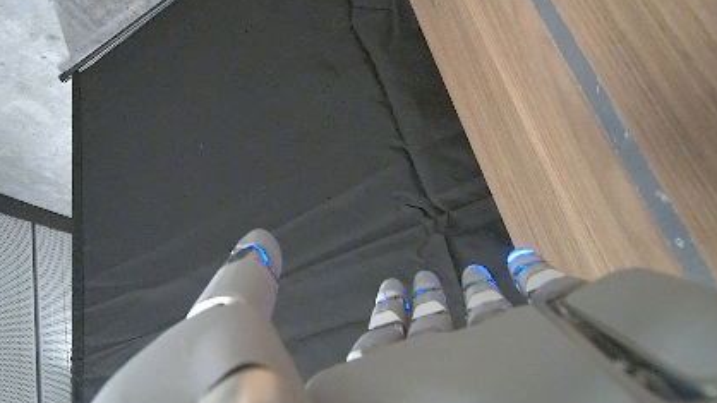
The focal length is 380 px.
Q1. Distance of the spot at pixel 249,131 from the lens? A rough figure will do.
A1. Roughly 77 cm.

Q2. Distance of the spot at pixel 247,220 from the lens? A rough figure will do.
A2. Roughly 71 cm.

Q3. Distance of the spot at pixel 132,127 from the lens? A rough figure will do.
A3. Roughly 88 cm.

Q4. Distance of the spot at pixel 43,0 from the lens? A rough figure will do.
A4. Roughly 90 cm.

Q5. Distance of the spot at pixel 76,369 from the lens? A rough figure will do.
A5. Roughly 71 cm.

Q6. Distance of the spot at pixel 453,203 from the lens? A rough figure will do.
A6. Roughly 60 cm.

